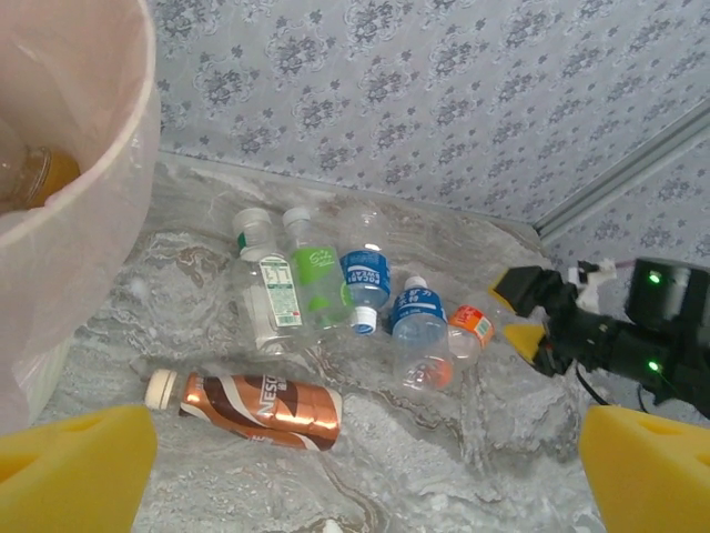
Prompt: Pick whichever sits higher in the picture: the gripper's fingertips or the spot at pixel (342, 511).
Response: In the picture, the gripper's fingertips appear higher than the spot at pixel (342, 511).

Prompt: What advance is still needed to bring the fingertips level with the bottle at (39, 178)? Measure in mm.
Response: Around 174 millimeters forward.

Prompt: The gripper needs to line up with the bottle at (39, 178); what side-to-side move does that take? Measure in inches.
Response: Just about 7.4 inches left.

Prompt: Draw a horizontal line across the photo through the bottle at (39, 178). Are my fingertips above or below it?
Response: The fingertips appear below the bottle at (39, 178) in the photo.

